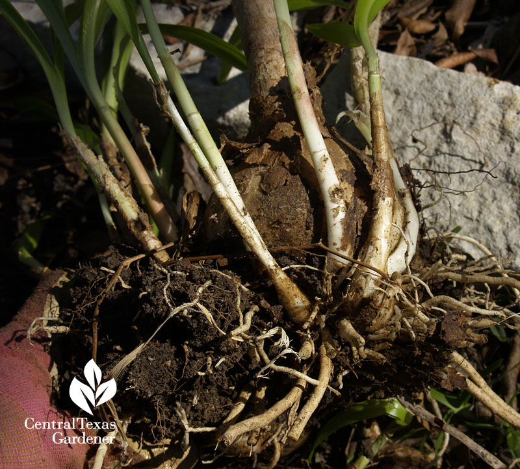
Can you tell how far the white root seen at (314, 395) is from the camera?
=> 0.246 m.
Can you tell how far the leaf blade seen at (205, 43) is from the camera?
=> 0.327 m.
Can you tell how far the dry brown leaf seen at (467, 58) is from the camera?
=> 0.406 m.
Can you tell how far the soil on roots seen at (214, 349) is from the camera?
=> 0.254 m.
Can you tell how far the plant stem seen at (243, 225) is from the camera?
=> 0.255 m.
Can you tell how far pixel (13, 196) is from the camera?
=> 0.402 m.
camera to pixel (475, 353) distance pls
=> 0.341 m.
